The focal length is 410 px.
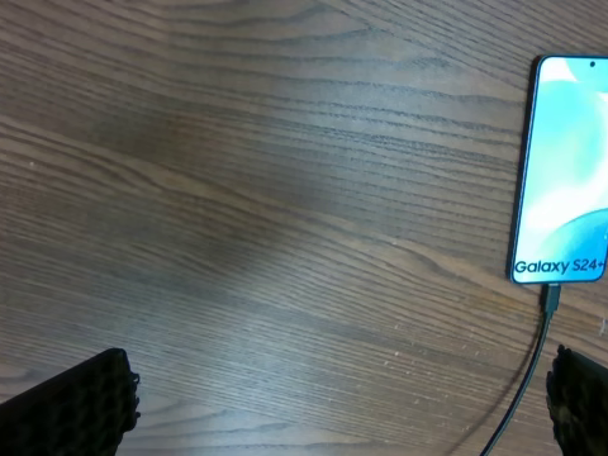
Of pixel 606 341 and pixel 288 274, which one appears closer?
pixel 288 274

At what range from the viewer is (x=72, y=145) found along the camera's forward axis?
25.6 centimetres

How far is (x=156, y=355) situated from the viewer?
0.295 metres

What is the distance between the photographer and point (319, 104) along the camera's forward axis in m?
0.259

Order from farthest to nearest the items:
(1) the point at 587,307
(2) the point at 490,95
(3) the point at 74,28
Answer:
(1) the point at 587,307 > (2) the point at 490,95 > (3) the point at 74,28

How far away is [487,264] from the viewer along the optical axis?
293mm

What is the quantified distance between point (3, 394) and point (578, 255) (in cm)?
41.9

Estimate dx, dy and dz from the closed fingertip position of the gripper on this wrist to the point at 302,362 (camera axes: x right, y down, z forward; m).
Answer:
(-0.006, 0.066, 0.209)

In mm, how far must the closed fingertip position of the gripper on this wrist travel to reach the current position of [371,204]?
193

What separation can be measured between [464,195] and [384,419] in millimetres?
187

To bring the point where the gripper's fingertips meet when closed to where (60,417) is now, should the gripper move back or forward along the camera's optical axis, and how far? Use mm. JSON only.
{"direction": "back", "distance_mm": 21}

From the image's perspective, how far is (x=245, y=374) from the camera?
304 mm

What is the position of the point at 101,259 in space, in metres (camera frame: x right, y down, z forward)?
(-0.130, 0.020, 0.275)

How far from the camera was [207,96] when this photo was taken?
0.253m

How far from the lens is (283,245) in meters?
0.280

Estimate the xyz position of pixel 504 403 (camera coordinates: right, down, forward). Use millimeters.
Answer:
(166, 145, 326)

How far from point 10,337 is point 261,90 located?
233mm

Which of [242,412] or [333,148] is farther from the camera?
[242,412]

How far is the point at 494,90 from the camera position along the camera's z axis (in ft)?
0.861

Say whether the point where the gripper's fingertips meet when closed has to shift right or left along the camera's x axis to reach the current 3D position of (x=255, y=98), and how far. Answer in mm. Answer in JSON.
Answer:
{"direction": "left", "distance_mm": 35}

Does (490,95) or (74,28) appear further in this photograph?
(490,95)

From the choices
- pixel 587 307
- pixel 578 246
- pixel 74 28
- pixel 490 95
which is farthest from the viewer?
pixel 587 307

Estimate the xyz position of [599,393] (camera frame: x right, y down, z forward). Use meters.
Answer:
(0.053, 0.030, 0.069)

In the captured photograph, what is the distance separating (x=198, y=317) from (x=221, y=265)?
0.042 metres

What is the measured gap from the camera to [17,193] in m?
0.261

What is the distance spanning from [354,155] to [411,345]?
15.0 centimetres

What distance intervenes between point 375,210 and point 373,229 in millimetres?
13
